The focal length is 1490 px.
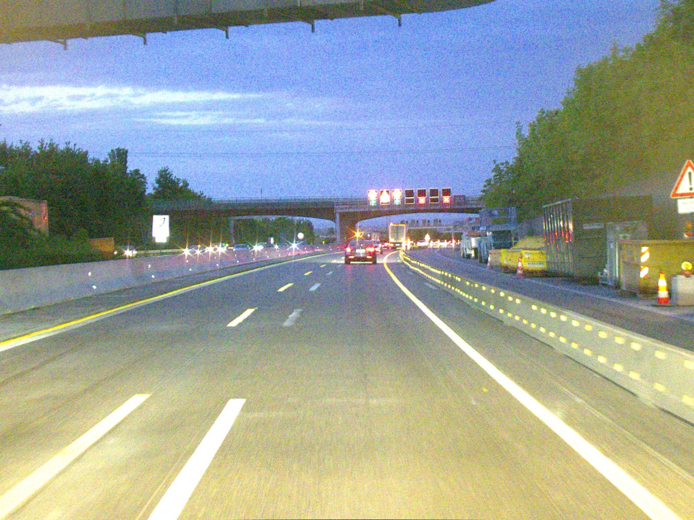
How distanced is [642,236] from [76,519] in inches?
1390

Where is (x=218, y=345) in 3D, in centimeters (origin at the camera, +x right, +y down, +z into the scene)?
(-175, 116, 2023)

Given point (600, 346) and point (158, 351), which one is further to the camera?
point (158, 351)

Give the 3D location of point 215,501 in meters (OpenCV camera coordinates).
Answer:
(-0.76, 1.38, 8.55)

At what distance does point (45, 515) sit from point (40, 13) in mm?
17661

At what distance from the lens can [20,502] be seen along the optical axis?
854 centimetres

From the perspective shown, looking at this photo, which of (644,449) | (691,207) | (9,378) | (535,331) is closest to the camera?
(644,449)

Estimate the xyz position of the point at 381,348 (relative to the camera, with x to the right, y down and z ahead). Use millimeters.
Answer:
(471, 1191, 20074)

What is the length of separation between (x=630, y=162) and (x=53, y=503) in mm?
62677

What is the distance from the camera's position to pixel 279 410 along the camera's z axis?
43.2ft

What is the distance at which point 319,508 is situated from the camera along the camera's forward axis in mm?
8351

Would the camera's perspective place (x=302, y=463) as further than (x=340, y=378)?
No

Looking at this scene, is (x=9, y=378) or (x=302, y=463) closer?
(x=302, y=463)

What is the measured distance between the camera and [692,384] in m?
12.2

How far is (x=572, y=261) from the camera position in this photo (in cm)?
4901

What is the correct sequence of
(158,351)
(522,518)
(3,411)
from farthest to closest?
(158,351), (3,411), (522,518)

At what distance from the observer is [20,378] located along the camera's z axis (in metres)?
15.9

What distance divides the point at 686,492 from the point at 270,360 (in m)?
9.55

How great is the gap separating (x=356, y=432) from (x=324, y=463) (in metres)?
1.45

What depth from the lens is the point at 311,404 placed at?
13340 mm

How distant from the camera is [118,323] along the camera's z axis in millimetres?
25520

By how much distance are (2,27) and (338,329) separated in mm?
7523

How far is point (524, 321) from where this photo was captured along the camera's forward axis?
24.7m
